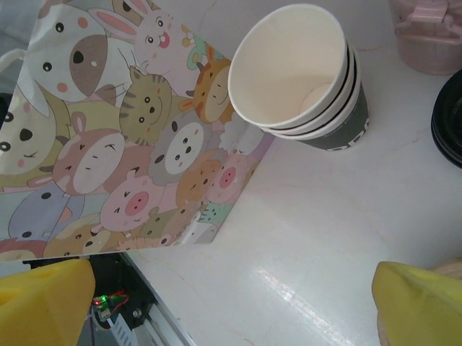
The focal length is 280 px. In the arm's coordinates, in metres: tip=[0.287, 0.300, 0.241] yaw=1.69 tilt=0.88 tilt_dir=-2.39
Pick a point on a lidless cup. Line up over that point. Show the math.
Lidless cup: pixel (303, 71)
Where the gripper would land: (367, 247)
Gap right in the image ≈ -0.024 m
Gap up in the image ≈ 0.154 m
Image right, in the arm's axes = (cos(yaw), sin(yaw)) = (cos(1.69), sin(1.69)) = (-0.119, 0.993)
Image up, in the arm's axes = (-sin(yaw), cos(yaw)) = (-0.993, -0.119)
Move = gap right × image right + gap up × image up = -0.024 × (-0.119, 0.993) + 0.154 × (-0.993, -0.119) = (-0.150, -0.042) m
Target = tip + move = (0.287, 0.300) + (-0.150, -0.042) = (0.137, 0.258) m
Distance to move = √((-0.150)² + (-0.042)²) = 0.156 m
Lined up before moving (within 0.02 m)? 0.156 ≥ 0.02, so no
